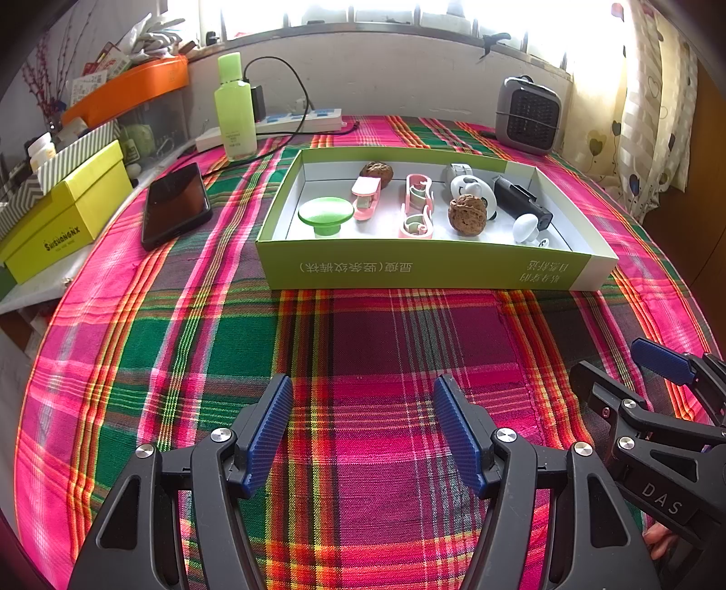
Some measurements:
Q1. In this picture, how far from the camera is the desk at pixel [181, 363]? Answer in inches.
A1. 5.1

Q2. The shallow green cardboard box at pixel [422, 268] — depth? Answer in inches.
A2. 5.7

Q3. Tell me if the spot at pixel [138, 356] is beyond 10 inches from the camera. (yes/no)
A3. no

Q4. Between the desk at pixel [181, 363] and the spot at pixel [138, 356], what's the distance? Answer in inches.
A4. 1.5

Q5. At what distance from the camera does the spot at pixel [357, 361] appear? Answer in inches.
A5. 5.2

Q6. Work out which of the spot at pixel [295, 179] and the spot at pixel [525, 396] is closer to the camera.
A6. spot at pixel [525, 396]

